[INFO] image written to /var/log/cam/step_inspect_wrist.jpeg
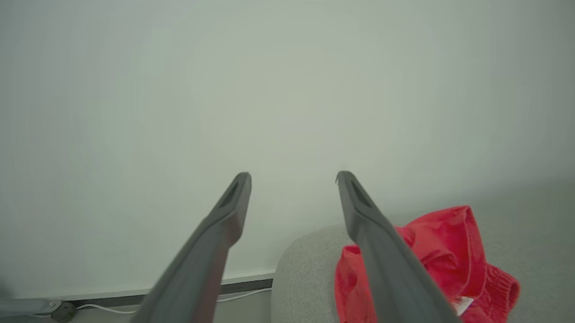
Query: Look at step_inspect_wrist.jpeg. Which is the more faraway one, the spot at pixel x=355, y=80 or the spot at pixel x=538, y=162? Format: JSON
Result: {"estimate": "spot at pixel x=538, y=162"}
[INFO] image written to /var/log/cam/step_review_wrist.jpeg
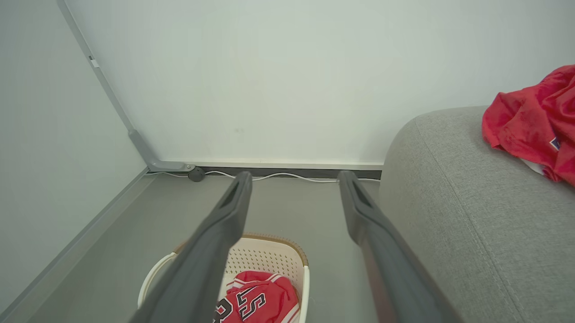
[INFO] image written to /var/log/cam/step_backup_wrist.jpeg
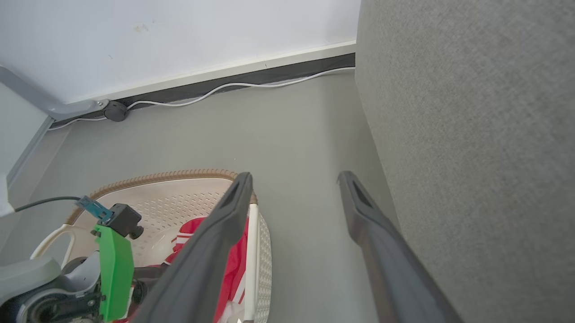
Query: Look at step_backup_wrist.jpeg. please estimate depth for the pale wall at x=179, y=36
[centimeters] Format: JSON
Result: {"estimate_cm": 45.8}
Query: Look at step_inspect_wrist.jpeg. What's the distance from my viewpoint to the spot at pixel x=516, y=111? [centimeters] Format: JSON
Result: {"estimate_cm": 43.5}
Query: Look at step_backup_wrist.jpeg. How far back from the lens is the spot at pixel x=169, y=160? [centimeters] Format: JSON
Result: {"estimate_cm": 48.0}
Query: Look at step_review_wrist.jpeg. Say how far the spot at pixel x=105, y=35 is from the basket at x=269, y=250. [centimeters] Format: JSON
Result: {"estimate_cm": 70.3}
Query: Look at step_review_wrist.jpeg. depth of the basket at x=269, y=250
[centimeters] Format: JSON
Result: {"estimate_cm": 43.9}
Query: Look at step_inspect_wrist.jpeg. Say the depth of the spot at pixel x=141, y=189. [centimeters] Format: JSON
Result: {"estimate_cm": 41.9}
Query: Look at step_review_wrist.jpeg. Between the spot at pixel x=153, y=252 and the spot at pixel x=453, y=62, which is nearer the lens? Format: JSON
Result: {"estimate": "spot at pixel x=453, y=62"}
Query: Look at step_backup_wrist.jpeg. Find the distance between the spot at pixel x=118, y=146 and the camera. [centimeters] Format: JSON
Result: {"estimate_cm": 53.7}
